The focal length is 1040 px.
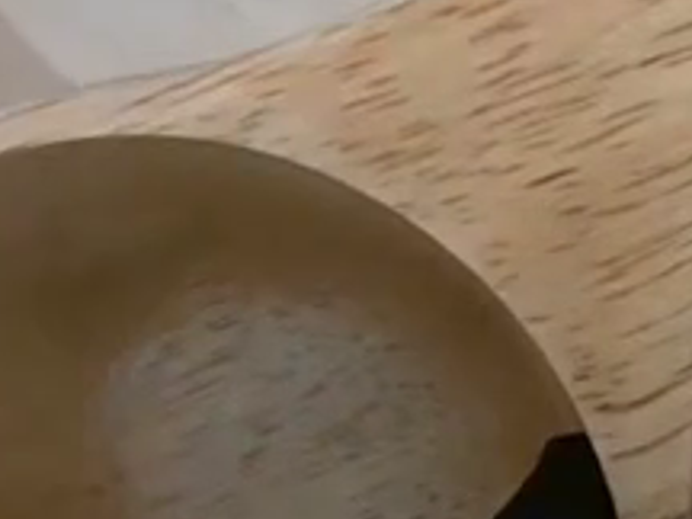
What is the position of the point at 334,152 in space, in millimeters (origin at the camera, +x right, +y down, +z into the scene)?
(-1, -9, 92)

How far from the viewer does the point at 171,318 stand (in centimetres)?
12.7

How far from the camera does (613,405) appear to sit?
87 millimetres

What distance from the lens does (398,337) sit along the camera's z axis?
4.85 inches

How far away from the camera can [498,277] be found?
0.09m

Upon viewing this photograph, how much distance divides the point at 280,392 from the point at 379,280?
0.02m

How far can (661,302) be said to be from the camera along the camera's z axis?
87mm

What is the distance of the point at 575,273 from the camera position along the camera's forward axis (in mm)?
89

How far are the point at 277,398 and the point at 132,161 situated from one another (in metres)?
0.04

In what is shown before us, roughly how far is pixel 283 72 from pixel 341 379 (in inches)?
1.76

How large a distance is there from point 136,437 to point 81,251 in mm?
25

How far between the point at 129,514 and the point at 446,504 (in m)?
0.04

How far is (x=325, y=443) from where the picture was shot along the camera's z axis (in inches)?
5.03

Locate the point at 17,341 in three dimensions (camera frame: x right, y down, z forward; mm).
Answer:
(-35, 9, 123)

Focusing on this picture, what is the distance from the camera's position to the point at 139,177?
4.24 inches

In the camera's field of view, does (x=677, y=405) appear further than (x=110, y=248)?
No

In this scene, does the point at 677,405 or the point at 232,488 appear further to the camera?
the point at 232,488

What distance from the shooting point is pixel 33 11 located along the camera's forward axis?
12.60 inches

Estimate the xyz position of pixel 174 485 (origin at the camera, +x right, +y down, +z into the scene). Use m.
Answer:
(-0.020, 0.027, 0.131)

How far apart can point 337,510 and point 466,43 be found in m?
0.06
